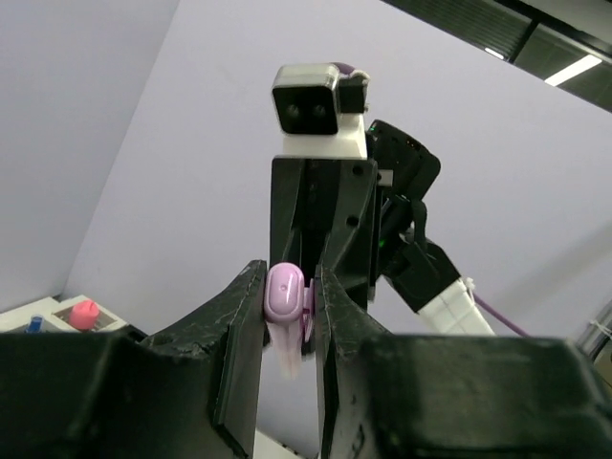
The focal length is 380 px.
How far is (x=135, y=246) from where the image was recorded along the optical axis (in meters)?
0.846

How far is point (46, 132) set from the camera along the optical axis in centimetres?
62.5

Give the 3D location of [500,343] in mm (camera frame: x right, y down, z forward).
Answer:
(18, 10, 34)

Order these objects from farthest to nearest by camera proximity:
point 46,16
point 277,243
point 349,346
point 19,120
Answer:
point 19,120
point 46,16
point 277,243
point 349,346

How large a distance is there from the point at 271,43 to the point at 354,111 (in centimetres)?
57.4

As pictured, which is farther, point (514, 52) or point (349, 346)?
point (514, 52)

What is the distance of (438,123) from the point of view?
68.2 cm

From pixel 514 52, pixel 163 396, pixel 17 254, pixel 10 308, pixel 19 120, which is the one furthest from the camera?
pixel 514 52

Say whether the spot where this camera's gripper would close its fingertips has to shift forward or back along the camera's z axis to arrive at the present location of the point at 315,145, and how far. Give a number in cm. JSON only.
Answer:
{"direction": "forward", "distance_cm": 10.9}

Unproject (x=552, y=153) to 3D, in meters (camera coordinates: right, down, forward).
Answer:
(0.431, -0.139, 0.651)

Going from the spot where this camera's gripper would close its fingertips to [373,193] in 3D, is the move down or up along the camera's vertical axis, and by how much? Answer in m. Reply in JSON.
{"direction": "up", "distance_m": 0.041}

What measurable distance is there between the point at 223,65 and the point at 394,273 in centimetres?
61.7

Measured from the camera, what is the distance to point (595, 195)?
647 mm

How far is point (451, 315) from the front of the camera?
36.1 cm

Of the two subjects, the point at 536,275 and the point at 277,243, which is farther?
the point at 536,275

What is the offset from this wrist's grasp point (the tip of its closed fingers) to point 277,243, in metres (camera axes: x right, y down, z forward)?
(-0.010, -0.011, 0.067)

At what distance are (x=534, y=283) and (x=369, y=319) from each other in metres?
0.723

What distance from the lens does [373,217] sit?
0.756ft

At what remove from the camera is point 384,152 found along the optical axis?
1.018 ft

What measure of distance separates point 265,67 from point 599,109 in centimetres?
59.8

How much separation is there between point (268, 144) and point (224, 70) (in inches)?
6.90

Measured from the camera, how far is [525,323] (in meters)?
0.698

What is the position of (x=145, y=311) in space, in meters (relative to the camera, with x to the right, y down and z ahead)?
(-0.369, 0.181, 0.862)

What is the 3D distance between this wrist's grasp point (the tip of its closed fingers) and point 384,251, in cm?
19.4

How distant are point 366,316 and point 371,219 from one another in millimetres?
142

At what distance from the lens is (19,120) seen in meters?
0.573

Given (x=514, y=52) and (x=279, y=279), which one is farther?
(x=514, y=52)
